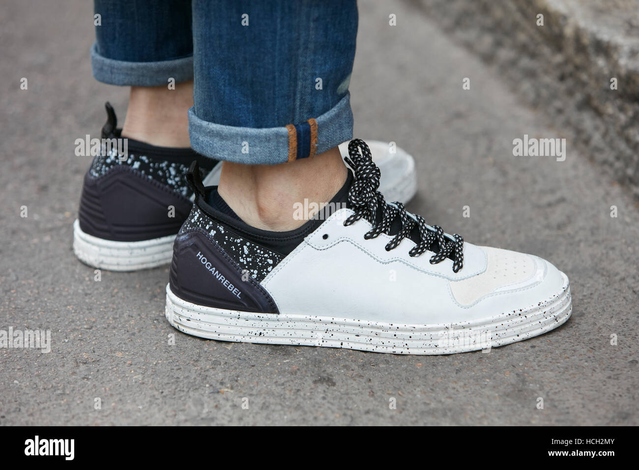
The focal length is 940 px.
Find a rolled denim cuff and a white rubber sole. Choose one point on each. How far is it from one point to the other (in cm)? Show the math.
Rolled denim cuff: pixel (273, 137), depth ≈ 64.1 cm
White rubber sole: pixel (366, 329), depth ≈ 70.0 cm
Gap in the image plane ≈ 15.1 cm
Depth gap = 70.0 − 64.1 = 5.9 cm
Straight-line distance = √(gap in the image plane² + depth gap²) = √(15.1² + 5.9²) = 16.2 cm
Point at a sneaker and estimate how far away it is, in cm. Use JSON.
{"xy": [354, 280], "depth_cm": 69.1}
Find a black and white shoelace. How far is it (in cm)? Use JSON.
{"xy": [393, 210], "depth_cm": 70.1}
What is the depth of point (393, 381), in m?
0.674
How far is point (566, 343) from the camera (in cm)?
70.2
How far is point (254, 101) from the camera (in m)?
0.638
